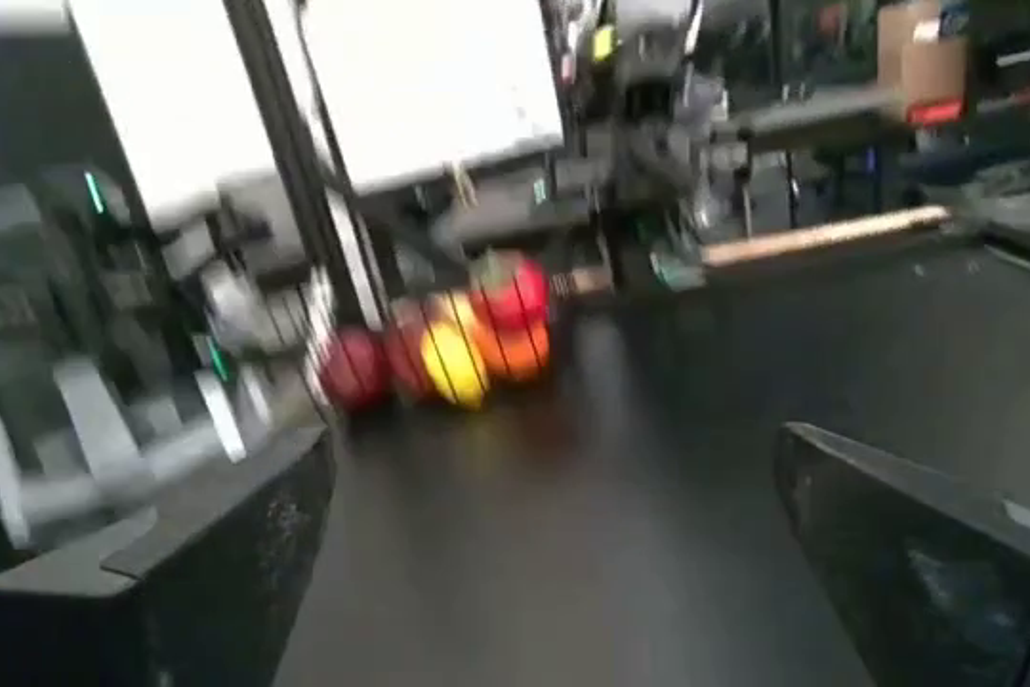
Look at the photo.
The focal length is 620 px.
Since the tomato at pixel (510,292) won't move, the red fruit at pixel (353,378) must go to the right in the image to meet it.
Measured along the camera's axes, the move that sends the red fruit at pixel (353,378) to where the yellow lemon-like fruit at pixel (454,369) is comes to 3.9 inches to the right, 0.4 inches up and 1.4 inches back.
